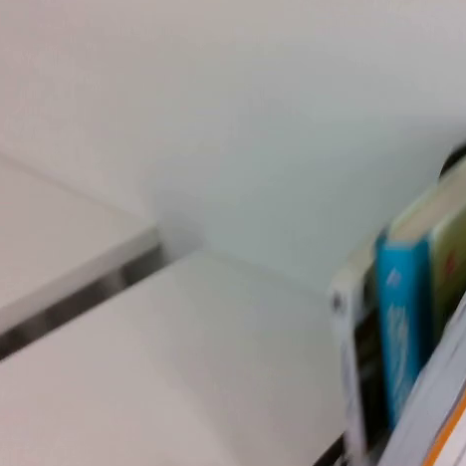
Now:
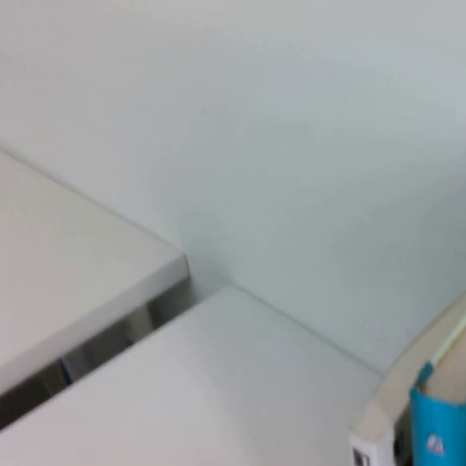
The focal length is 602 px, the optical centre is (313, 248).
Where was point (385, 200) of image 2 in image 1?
[344, 163]
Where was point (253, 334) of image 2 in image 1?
[223, 290]
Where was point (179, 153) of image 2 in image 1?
[156, 127]
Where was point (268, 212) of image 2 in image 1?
[239, 179]
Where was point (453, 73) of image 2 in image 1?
[401, 52]
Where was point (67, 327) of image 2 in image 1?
[48, 285]
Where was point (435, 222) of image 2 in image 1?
[385, 180]
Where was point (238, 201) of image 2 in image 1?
[211, 170]
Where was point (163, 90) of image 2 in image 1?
[144, 67]
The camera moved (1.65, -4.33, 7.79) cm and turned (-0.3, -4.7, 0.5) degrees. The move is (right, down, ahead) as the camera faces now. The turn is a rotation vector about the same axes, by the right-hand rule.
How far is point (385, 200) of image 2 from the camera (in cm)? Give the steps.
Match in image 1: (344, 163)
Lens distortion: small
Corrected for the turn = (344, 163) rotated by (0.3, 4.7, -0.5) degrees = (393, 159)
Shift in y = 159 − 200 = -41 px
Pixels from centre = 159 − 248 = -89 px
Depth = (focal length × move down − pixels from centre × move ahead) / shift = (602 × (-4.33) − (-89) × 7.79) / (-41) = (-2606.66 − (-693.31)) / (-41) = -1913.35 / (-41) = 46.7 cm
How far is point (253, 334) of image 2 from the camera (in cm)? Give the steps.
Match in image 1: (223, 290)
Lens distortion: small
Corrected for the turn = (223, 290) rotated by (0.3, 4.7, -0.5) degrees = (273, 287)
Shift in y = 287 − 334 = -47 px
Pixels from centre = 287 − 248 = 39 px
Depth = (focal length × move down − pixels from centre × move ahead) / shift = (602 × (-4.33) − 39 × 7.79) / (-47) = (-2606.66 − 303.81) / (-47) = -2910.47 / (-47) = 61.9 cm
